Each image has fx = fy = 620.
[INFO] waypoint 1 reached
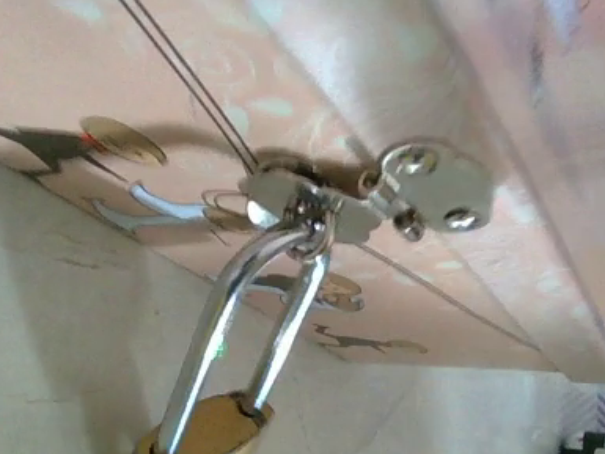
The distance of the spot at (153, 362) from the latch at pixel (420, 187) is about 80 mm.
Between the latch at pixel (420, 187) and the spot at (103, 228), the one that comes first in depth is the latch at pixel (420, 187).
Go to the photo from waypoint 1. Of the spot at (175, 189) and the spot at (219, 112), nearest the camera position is the spot at (219, 112).
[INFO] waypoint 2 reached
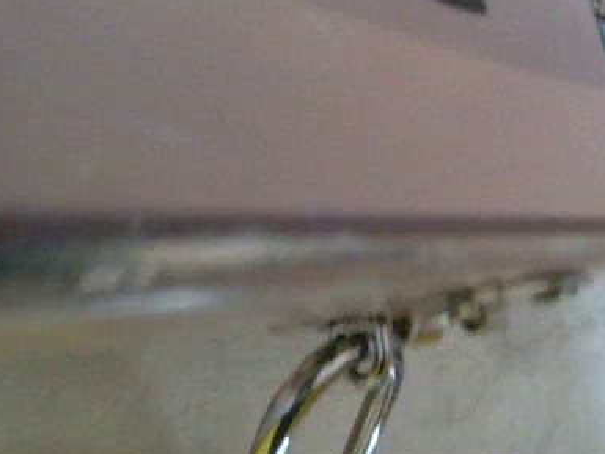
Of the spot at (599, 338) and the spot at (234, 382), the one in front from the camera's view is the spot at (234, 382).
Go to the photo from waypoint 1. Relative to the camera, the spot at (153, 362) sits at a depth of 137 mm.
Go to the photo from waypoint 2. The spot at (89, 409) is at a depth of 105 mm.
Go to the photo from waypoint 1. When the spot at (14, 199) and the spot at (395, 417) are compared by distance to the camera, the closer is the spot at (14, 199).
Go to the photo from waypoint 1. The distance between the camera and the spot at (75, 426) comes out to 119 mm.
